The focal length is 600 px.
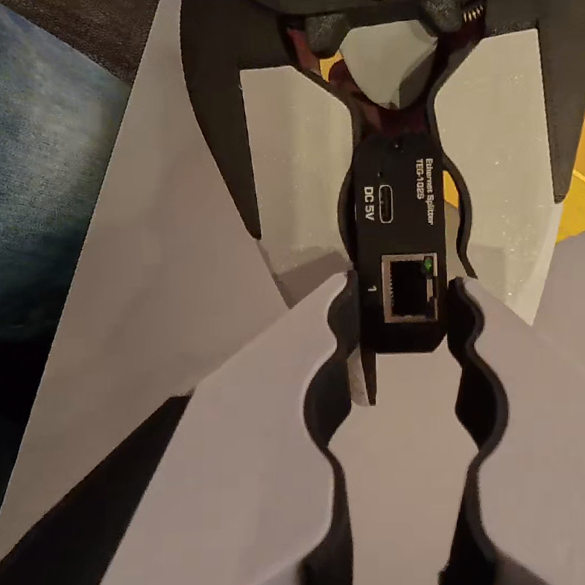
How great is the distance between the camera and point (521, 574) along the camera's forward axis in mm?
62

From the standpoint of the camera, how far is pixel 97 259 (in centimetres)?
36.8

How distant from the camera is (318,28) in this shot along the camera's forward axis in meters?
0.149

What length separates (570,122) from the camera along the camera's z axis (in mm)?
137

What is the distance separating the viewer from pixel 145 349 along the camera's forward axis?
355 mm

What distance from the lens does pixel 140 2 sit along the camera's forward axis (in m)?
1.371
